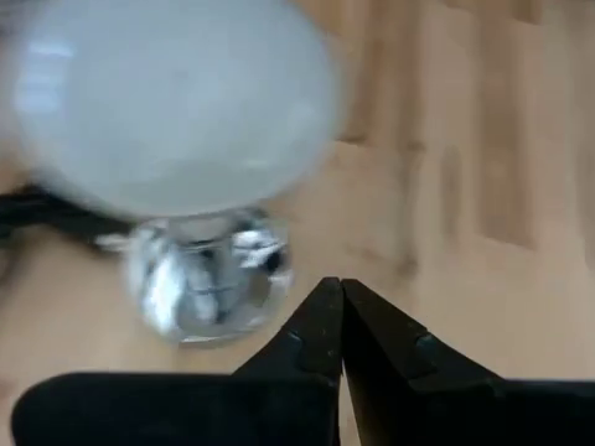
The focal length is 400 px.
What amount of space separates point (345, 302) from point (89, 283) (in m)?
0.21

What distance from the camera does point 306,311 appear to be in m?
0.08

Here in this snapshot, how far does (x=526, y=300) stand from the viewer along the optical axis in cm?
27.7

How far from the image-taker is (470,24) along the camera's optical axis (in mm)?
415

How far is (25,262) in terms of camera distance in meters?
0.24

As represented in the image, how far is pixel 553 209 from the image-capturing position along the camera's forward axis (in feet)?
1.04

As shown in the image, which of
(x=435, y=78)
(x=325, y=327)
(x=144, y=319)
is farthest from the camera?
(x=435, y=78)

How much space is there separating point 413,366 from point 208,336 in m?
0.20

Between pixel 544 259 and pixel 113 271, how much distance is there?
30.1cm

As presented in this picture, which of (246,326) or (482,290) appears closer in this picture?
(246,326)

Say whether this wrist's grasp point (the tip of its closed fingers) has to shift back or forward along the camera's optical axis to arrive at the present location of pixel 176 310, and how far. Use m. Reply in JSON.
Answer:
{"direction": "forward", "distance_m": 0.134}

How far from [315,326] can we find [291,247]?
7.85 inches

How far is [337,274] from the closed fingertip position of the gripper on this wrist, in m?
0.16

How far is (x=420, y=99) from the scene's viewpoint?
1.163 feet

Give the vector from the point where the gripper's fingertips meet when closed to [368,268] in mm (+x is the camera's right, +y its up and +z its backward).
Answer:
(40, -11, -164)

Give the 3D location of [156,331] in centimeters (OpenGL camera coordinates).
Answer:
(-8.4, -6.5, -23.6)

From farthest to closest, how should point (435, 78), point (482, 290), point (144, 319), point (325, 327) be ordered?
point (435, 78) → point (482, 290) → point (144, 319) → point (325, 327)

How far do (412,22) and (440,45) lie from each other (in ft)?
0.12

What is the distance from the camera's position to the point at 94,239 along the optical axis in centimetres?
25.4

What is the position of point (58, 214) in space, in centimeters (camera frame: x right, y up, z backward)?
(-15.1, 0.5, -25.0)

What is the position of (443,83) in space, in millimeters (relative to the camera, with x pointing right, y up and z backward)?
(133, 127, -368)

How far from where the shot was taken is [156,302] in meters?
0.24

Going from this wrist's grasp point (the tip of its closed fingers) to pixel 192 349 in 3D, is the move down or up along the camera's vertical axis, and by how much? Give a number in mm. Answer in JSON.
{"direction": "down", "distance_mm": 55}

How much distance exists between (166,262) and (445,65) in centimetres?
31.0

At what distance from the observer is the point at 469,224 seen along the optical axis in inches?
11.83

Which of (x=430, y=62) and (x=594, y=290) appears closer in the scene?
(x=594, y=290)
